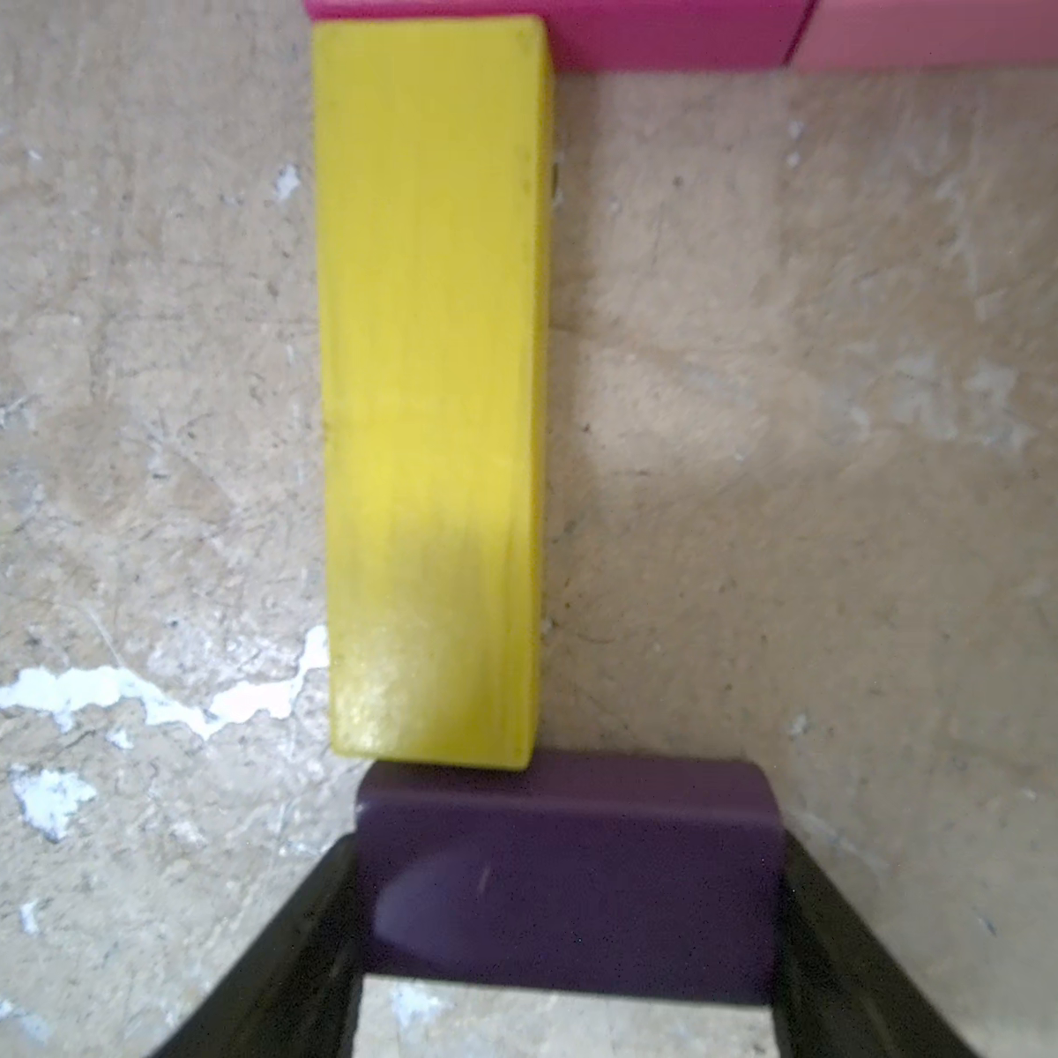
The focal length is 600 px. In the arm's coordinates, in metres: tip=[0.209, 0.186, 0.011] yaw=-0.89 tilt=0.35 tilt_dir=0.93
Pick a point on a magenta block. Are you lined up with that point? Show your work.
Magenta block: at (669, 42)
Going straight down, the gripper lands at: (560, 866)
Offset right in the picture ≈ 0.014 m
Offset up in the picture ≈ 0.110 m
Picture right, in the arm's axes = (cos(yaw), sin(yaw)) = (cos(-0.89), sin(-0.89)) = (0.629, -0.777)
Picture up, in the arm's axes = (-sin(yaw), cos(yaw)) = (0.777, 0.629)
Move = offset right · picture right + offset up · picture up = 0.014 · (0.629, -0.777) + 0.110 · (0.777, 0.629) = (0.094, 0.058) m
Goal = tip + move = (0.209, 0.186) + (0.094, 0.058) = (0.303, 0.244) m
Distance to move = √(0.094² + 0.058²) = 0.110 m
Lined up (within 0.02 m)? 0.110 ≥ 0.02, so no
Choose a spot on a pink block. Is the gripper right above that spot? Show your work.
Pink block: at (1043, 36)
Going straight down, the gripper lands at: (560, 866)
Offset right in the picture ≈ 0.060 m
Offset up in the picture ≈ 0.109 m
Picture right, in the arm's axes = (cos(yaw), sin(yaw)) = (cos(-0.89), sin(-0.89)) = (0.629, -0.777)
Picture up, in the arm's axes = (-sin(yaw), cos(yaw)) = (0.777, 0.629)
Move = offset right · picture right + offset up · picture up = 0.060 · (0.629, -0.777) + 0.109 · (0.777, 0.629) = (0.122, 0.022) m
Goal = tip + move = (0.209, 0.186) + (0.122, 0.022) = (0.331, 0.208) m
Distance to move = √(0.122² + 0.022²) = 0.124 m
Lined up (within 0.02 m)? 0.124 ≥ 0.02, so no
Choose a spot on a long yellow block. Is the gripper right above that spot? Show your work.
Long yellow block: at (433, 393)
Going straight down, the gripper lands at: (560, 866)
Offset right in the picture ≈ -0.016 m
Offset up in the picture ≈ 0.068 m
Picture right, in the arm's axes = (cos(yaw), sin(yaw)) = (cos(-0.89), sin(-0.89)) = (0.629, -0.777)
Picture up, in the arm's axes = (-sin(yaw), cos(yaw)) = (0.777, 0.629)
Move = offset right · picture right + offset up · picture up = -0.016 · (0.629, -0.777) + 0.068 · (0.777, 0.629) = (0.043, 0.055) m
Goal = tip + move = (0.209, 0.186) + (0.043, 0.055) = (0.252, 0.241) m
Distance to move = √(0.043² + 0.055²) = 0.070 m
Lined up (within 0.02 m)? 0.070 ≥ 0.02, so no
